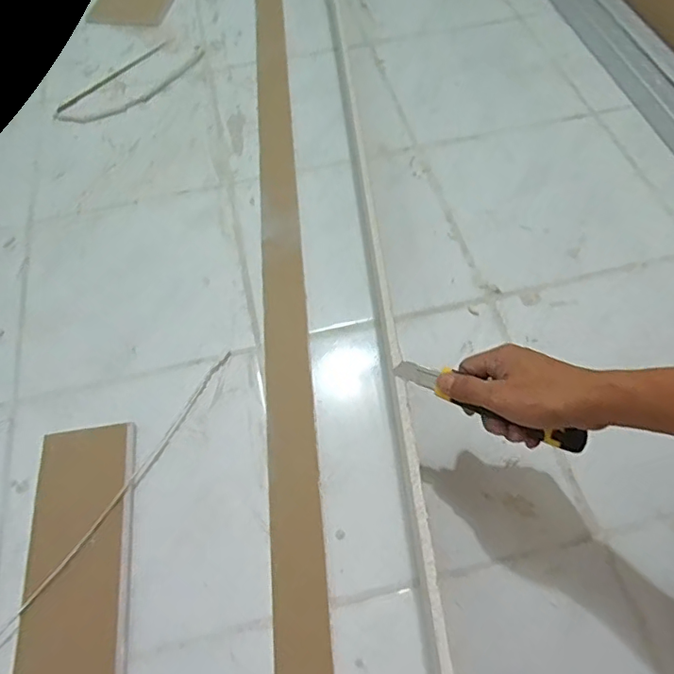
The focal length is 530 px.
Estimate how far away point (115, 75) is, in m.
0.936
